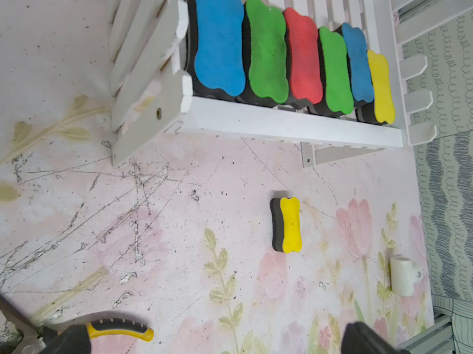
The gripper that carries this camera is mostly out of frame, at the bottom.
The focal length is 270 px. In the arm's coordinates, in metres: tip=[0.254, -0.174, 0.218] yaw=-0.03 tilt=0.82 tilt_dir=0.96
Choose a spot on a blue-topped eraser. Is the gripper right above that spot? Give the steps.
Blue-topped eraser: pixel (353, 34)
Going straight down, the gripper lands at: (112, 278)
Offset right in the picture ≈ 0.178 m
Offset up in the picture ≈ 0.214 m
Picture right, in the arm's axes = (cos(yaw), sin(yaw)) = (cos(-0.03), sin(-0.03)) = (1.000, -0.030)
Picture up, in the arm's axes = (-sin(yaw), cos(yaw)) = (0.030, 1.000)
Move = offset right × picture right + offset up × picture up = 0.178 × (1.000, -0.030) + 0.214 × (0.030, 1.000) = (0.184, 0.209) m
New position = tip + move = (0.254, -0.174) + (0.184, 0.209) = (0.438, 0.035) m
Length of the move = √(0.184² + 0.209²) = 0.278 m
Lined up (within 0.02 m)? 0.278 ≥ 0.02, so no
